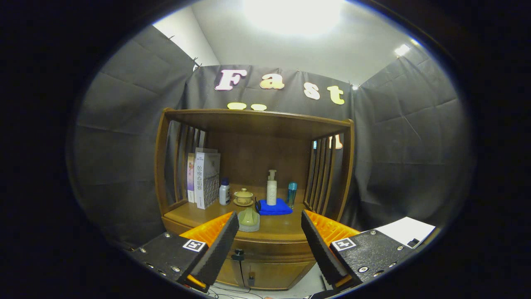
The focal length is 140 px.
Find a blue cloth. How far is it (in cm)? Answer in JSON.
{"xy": [274, 207], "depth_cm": 50.9}
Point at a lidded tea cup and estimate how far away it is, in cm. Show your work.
Pixel: (243, 197)
Opposite edges: (233, 197), (254, 197)
Size in the image = 254 - 233 = 21 px
Physical size ≈ 8.5 cm
Depth = focal length × physical size / size in the image = 140 × 8.5 / 21 = 56.7 cm
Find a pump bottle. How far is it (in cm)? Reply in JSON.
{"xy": [271, 187], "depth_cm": 56.3}
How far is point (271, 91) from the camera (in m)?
1.119
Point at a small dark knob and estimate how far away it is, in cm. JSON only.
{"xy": [238, 252], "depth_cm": 29.6}
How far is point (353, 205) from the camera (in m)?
0.959
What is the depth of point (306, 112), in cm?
110.1
